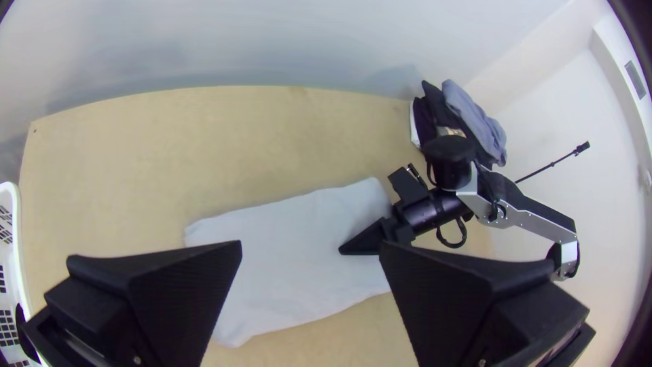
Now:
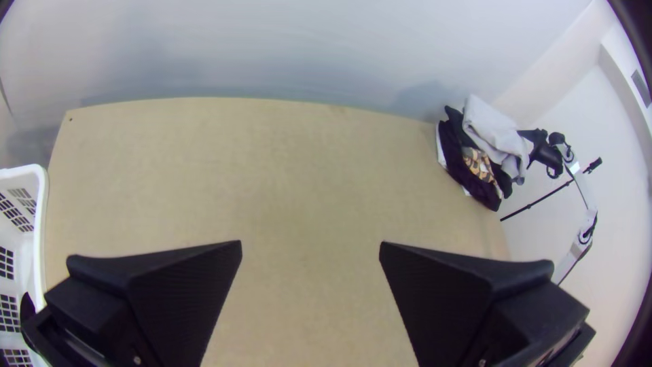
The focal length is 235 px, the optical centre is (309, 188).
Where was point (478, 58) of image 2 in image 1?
[458, 33]
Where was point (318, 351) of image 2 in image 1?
[280, 346]
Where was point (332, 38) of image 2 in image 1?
[293, 16]
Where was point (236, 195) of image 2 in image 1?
[189, 193]
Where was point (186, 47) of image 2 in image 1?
[140, 40]
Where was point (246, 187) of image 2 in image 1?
[198, 184]
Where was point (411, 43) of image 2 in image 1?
[382, 18]
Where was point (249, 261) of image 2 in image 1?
hidden
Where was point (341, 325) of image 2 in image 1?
[303, 320]
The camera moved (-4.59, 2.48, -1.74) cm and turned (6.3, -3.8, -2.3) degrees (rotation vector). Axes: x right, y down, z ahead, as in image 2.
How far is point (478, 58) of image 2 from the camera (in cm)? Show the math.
In image 1: (458, 33)
Lens distortion: too large to triangulate
Depth ≈ 56.5 cm
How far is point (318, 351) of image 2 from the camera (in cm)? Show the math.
In image 1: (280, 346)
Lens distortion: too large to triangulate
Depth ≈ 27.1 cm
